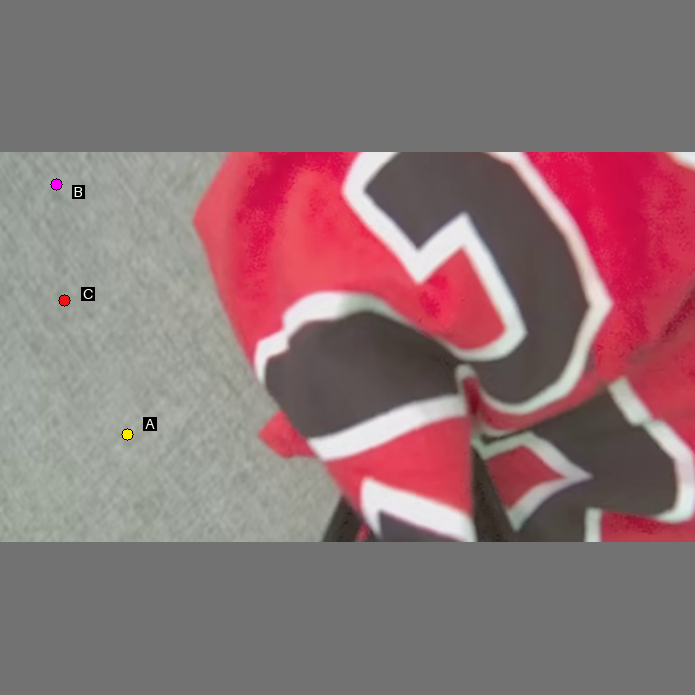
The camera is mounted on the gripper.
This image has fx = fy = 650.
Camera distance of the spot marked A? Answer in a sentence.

From the viewpoint of this photo, the spot marked A is 151 millimetres away.

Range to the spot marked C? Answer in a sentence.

Relative to the camera, the spot marked C sits at a depth of 160 millimetres.

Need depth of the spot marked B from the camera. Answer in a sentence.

The camera's distance to the spot marked B comes out to 164 millimetres.

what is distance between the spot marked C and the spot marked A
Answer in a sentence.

The estimated distance from the spot marked A to the spot marked C is 35 millimetres.

